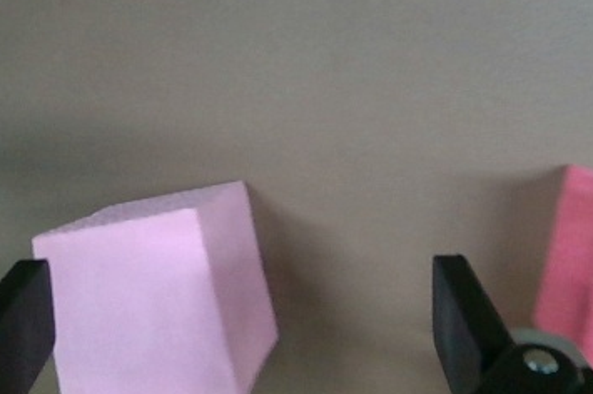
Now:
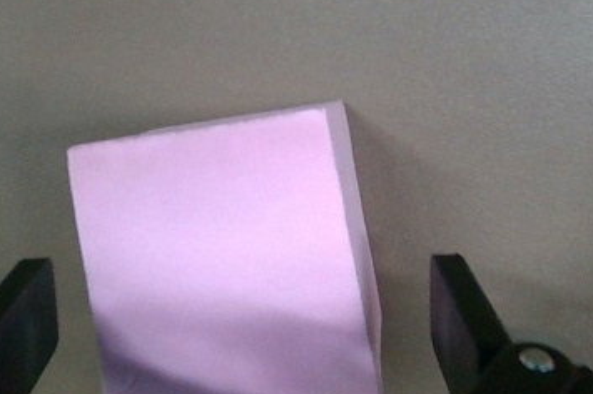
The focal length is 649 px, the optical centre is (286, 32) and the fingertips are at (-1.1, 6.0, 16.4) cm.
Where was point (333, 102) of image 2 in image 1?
[235, 182]
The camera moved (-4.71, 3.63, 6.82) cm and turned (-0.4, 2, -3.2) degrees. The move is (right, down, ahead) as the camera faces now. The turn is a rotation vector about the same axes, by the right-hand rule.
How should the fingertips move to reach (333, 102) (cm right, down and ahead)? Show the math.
Match in image 1: (235, 182)
Lens distortion: small
Without the rotation = (235, 182) rotated by (0.4, -2, 3.2) degrees = (204, 174)
Shift in x = 204 - 333 = -129 px
Pixels from centre = 204 - 286 = -82 px
Depth = (focal length * move right - pixels from centre * move ahead) / shift = (649 * (-4.71) - (-82) * 6.82) / (-129) = (-3056.79 - (-559.24)) / (-129) = -2497.55 / (-129) = 19.4 cm
Right of the camera = (x - centre x) * depth / focal length = (333 - 286) * 19.4 / 649 = 1.4 cm
Down from the camera = (y - centre y) * depth / focal length = (102 - 32) * 19.4 / 649 = 2.1 cm
From the fingertips = (right, down, depth) - fingertips = (1.4, 2.1, 19.4) - (-1.1, 6.0, 16.4) = (2.5, -3.9, 3.0) cm
Between the fingers? no
